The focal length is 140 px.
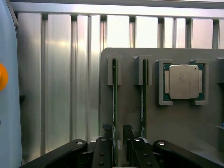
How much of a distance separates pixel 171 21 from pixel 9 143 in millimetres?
257

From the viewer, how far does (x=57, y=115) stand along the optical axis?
19.1 centimetres

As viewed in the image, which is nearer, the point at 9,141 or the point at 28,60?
the point at 9,141

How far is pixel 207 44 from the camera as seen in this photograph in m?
0.194

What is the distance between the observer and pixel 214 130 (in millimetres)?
190

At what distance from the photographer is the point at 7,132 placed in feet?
0.500

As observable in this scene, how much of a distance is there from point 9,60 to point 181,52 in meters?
0.211

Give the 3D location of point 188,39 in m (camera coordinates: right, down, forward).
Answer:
(0.111, -0.066, 0.196)

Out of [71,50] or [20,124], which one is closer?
[20,124]

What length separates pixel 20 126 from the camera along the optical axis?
16.2 cm

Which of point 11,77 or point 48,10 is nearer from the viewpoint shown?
point 11,77

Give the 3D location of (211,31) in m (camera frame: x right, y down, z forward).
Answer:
(0.142, -0.077, 0.195)

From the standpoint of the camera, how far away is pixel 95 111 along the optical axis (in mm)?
192

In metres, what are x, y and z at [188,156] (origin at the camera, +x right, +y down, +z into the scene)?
(0.045, 0.042, 0.080)

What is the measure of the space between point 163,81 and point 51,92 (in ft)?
0.494

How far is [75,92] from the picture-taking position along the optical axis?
192 millimetres

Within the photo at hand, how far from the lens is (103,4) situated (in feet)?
0.625

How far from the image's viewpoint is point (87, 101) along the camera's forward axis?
19.2 cm

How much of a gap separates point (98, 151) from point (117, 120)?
0.098 metres

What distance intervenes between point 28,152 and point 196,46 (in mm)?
278

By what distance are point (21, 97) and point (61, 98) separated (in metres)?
0.048
